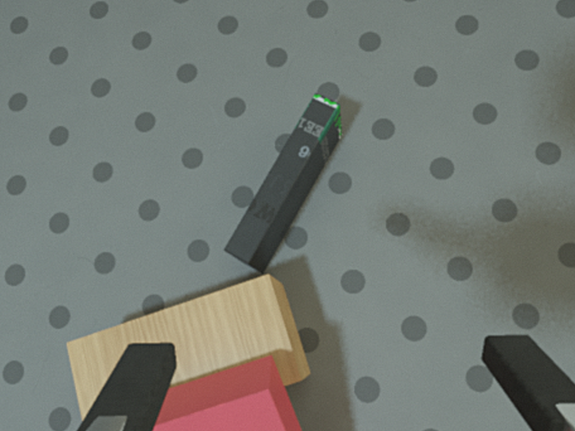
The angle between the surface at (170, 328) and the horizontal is 0 deg.
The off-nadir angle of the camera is 18 deg.
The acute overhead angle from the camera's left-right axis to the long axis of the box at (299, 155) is 60 deg.
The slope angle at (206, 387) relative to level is 65 deg.
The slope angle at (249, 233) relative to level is 0 deg.
